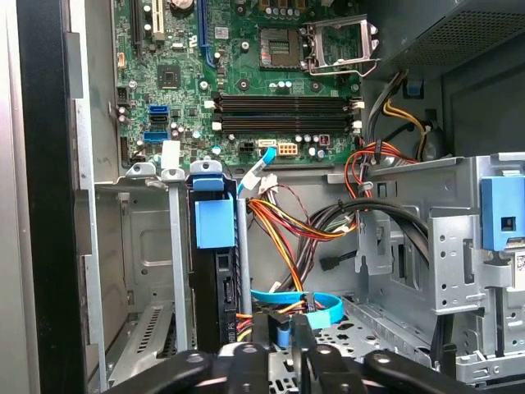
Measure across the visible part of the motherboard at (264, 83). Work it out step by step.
Actual span ≈ 23.9 cm
Edge pixels: (117, 83), (358, 83)
Span in the image = 358 - 117 = 241 px
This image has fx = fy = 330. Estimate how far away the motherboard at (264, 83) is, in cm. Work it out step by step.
Distance = focal length × actual span / span in the image = 330 × 23.9 / 241 = 32.7 cm
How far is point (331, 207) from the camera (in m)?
0.302
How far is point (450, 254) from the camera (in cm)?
19.8
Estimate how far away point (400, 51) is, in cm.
28.8
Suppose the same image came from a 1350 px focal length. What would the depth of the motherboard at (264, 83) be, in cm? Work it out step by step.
Distance = focal length × actual span / span in the image = 1350 × 23.9 / 241 = 133.9 cm
